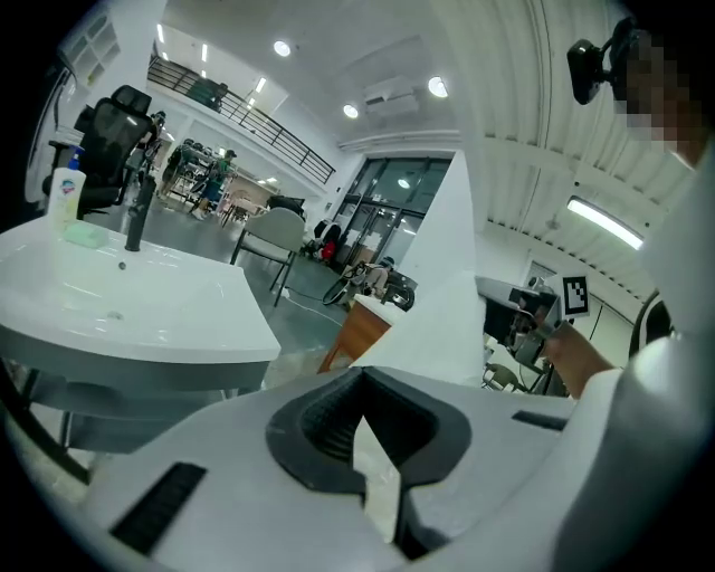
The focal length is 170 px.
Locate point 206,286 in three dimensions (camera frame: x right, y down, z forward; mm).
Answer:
(-390, 9, 344)

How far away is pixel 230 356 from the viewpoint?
8.84 inches

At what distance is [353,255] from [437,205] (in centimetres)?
276.2

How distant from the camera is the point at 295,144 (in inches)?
193.01

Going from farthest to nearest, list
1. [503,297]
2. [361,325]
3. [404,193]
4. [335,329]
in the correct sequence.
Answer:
[404,193] → [335,329] → [361,325] → [503,297]

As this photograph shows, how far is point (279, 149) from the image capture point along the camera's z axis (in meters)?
4.67

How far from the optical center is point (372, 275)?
2131 mm

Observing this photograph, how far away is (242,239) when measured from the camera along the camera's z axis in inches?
46.86

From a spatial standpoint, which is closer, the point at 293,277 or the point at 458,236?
the point at 293,277

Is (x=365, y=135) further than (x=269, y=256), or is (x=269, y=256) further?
(x=365, y=135)

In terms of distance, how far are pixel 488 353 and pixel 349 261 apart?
424.1 cm

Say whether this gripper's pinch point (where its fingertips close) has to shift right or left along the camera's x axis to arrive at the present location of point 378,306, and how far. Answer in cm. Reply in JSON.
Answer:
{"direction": "right", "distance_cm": 12.7}

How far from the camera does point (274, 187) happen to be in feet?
17.90

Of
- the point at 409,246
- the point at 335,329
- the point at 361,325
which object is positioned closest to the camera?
the point at 361,325

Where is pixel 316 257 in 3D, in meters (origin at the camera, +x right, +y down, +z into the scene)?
(-1.397, -0.836, 5.406)

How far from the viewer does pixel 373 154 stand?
5.38 metres

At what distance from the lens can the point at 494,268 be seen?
2.71 metres

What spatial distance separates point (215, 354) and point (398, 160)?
676.2 centimetres

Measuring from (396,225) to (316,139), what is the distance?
480.1 cm

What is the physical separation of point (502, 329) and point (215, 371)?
1.546ft

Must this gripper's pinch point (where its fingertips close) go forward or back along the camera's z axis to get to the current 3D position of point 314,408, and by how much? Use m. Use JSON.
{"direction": "back", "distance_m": 0.044}

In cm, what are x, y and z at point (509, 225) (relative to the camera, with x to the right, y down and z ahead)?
(286.1, -110.2, 249.0)

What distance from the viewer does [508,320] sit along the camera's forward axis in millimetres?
206

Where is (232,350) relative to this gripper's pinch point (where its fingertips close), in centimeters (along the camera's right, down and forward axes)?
(-21.2, 5.5, 11.5)

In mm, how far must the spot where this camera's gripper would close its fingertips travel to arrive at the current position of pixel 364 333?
1011

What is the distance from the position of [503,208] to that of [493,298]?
3.23 metres

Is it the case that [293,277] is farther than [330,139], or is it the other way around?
[330,139]
